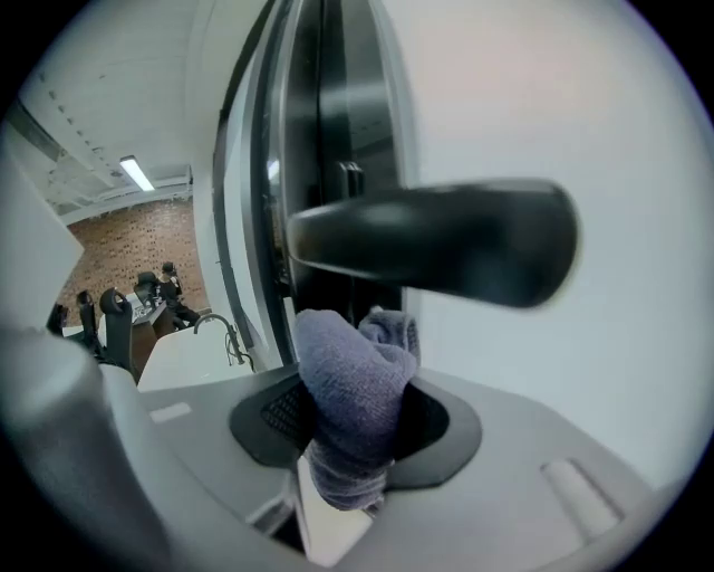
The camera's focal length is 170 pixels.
farther one between pixel (276, 200) and the bunched grey cloth at (348, 374) ... Pixel (276, 200)
dist pixel (366, 437) to the bunched grey cloth at (348, 374) ... 39 mm
pixel (417, 294) camera distance ... 106 mm
point-to-point distance pixel (221, 369)–pixel (204, 259) ... 1631 mm
pixel (221, 369) camera depth ... 1080 mm
pixel (308, 151) z-depth ... 106 mm
